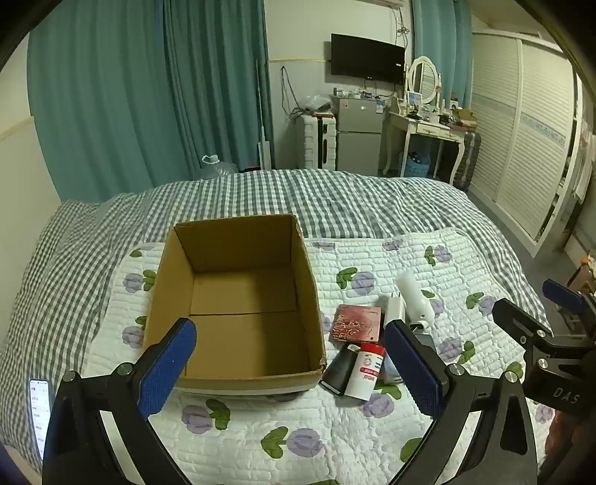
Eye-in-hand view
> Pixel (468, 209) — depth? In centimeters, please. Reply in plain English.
Pixel (468, 209) has a depth from the camera of 48.0 cm.
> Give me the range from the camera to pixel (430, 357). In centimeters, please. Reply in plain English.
From where the picture was taken, pixel (430, 357) is about 6.6 cm away.
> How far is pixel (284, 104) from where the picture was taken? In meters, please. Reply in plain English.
From the lens, pixel (284, 104) is about 1.757 m away.
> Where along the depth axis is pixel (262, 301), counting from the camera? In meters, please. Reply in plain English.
Pixel (262, 301) appears at a camera distance of 0.344 m.
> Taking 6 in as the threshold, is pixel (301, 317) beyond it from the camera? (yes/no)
Yes
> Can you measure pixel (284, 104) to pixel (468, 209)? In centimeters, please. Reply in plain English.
The straight-line distance between pixel (284, 104) and pixel (468, 209) is 185.6 cm.
